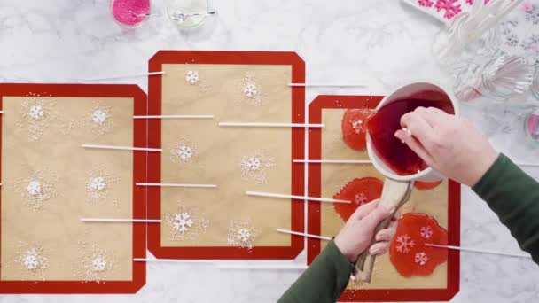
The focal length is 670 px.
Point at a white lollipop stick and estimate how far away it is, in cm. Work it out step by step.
Pixel: (480, 251)
Edge pixels: (425, 244), (531, 256)
Size in pixels = sqrt((531 - 425)^2 + (256 - 244)^2) = 107 px
Actual size ≈ 21.9 cm
Distance = focal length * actual size / size in pixels = 670 * 21.9 / 107 = 137.1 cm
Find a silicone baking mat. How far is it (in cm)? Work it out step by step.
Pixel: (226, 155)
Edge pixels: (224, 258), (228, 52)
Size in pixels = sqrt((228 - 224)^2 + (258 - 52)^2) = 206 px
Actual size ≈ 42.0 cm
Distance = focal length * actual size / size in pixels = 670 * 42.0 / 206 = 136.6 cm
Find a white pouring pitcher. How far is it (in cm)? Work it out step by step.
Pixel: (395, 180)
Edge pixels: (365, 281), (425, 81)
Size in pixels = sqrt((425 - 365)^2 + (281 - 81)^2) = 209 px
Actual size ≈ 36.4 cm
Distance = focal length * actual size / size in pixels = 670 * 36.4 / 209 = 116.7 cm
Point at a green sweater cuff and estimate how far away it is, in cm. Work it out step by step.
Pixel: (339, 265)
Edge pixels: (331, 241), (346, 287)
Size in pixels = sqrt((346 - 331)^2 + (287 - 241)^2) = 48 px
Actual size ≈ 8.6 cm
Distance = focal length * actual size / size in pixels = 670 * 8.6 / 48 = 120.0 cm
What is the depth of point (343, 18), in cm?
136.7
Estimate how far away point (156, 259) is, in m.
1.37
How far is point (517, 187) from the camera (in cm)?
101.3
